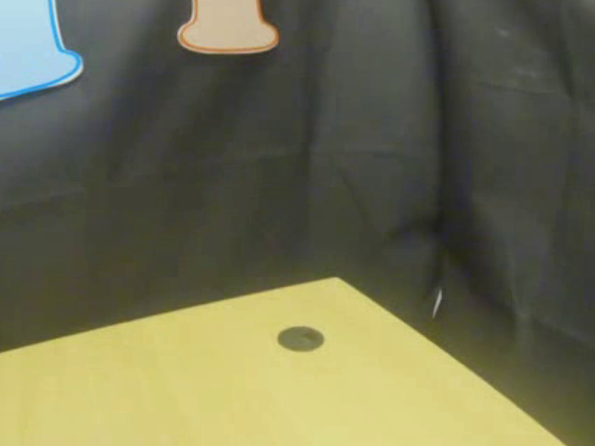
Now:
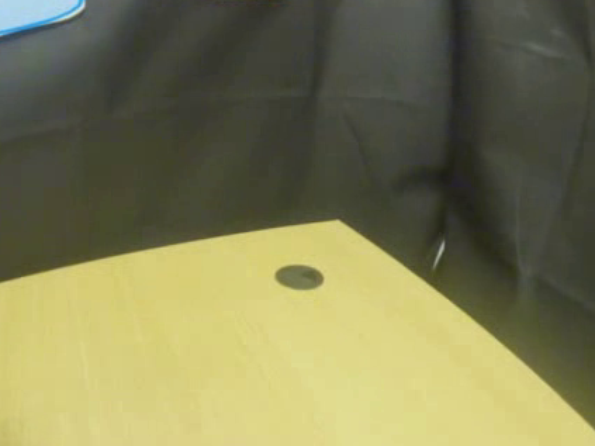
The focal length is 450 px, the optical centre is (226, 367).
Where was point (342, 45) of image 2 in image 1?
[331, 101]
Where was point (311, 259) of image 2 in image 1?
[312, 320]
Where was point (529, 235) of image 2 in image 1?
[522, 278]
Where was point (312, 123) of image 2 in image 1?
[307, 181]
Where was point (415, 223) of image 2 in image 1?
[412, 275]
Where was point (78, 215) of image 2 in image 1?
[87, 281]
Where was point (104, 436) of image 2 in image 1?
out of view
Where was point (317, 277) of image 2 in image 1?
[318, 338]
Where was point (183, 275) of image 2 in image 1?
[191, 338]
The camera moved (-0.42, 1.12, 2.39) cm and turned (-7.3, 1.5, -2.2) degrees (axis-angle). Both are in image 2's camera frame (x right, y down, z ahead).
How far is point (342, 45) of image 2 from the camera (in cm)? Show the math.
In image 1: (331, 101)
Lens distortion: too large to triangulate
Estimated depth: about 49.5 cm
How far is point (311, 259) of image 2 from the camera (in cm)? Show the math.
In image 1: (312, 320)
Lens distortion: too large to triangulate
Estimated depth: about 54.7 cm
